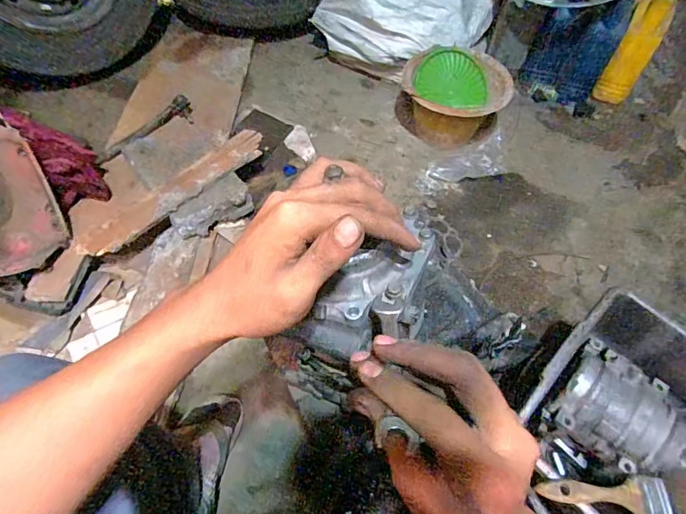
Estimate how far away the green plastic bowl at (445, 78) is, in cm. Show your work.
Edges: (410, 81), (487, 81)
True span ~ 19.4 cm
Span in pixels = 487 - 410 = 77 px
Focal length ~ 430 px
Distance = focal length * true span / span in pixels = 430 * 19.4 / 77 = 108.3 cm
